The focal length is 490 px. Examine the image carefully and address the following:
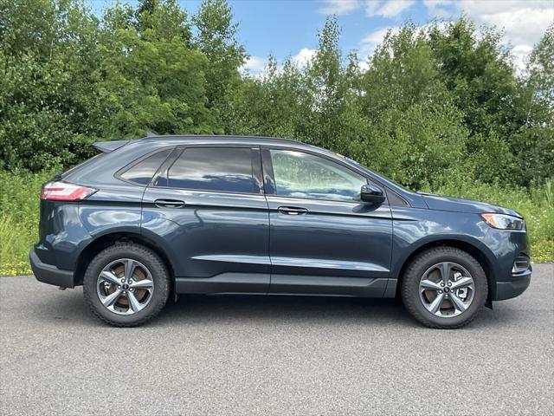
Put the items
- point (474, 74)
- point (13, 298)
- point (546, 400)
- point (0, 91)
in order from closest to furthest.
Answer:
point (546, 400) < point (13, 298) < point (0, 91) < point (474, 74)

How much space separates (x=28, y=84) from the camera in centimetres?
1510

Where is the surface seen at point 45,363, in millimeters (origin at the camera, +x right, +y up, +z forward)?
(-1722, -1156, 3639)

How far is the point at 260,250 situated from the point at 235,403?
1.57 meters

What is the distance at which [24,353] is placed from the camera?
3832mm

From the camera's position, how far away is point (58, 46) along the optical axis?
56.7ft

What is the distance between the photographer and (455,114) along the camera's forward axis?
1895cm

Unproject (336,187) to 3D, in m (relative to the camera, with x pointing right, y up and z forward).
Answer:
(0.55, 0.19, 4.51)

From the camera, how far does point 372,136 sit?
17547 millimetres

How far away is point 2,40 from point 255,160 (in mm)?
15456

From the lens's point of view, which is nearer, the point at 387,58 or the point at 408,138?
the point at 408,138

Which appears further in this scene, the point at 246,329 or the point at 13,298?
the point at 13,298

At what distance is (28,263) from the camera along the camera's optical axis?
700 cm

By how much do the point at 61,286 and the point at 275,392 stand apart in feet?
7.58

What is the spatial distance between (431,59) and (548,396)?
2090cm

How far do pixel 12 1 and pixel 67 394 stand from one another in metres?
17.2

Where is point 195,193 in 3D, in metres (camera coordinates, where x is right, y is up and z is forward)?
(-0.74, 0.13, 4.41)

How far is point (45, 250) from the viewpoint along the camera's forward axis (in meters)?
4.45

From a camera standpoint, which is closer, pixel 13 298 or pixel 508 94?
pixel 13 298

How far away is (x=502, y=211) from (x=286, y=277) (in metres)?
2.13

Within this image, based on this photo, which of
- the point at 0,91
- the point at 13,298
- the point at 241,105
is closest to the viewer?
the point at 13,298

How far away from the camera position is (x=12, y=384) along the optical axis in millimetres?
3291

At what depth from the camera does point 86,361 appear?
12.0 ft
